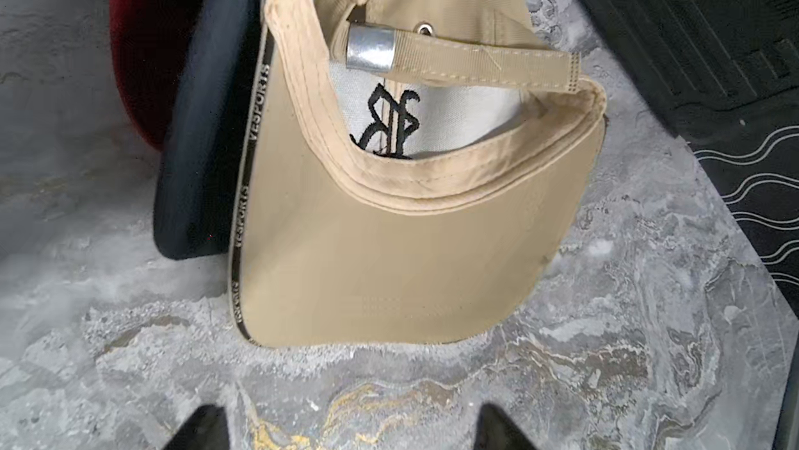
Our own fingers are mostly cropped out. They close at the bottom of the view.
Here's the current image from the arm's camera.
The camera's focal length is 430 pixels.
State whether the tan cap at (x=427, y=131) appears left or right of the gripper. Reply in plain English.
Right.

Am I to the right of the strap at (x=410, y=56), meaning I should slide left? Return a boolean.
false

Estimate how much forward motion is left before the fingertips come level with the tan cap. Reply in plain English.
15.1 cm forward.

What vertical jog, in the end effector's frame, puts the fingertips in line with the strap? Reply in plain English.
You need 5.1 cm up.

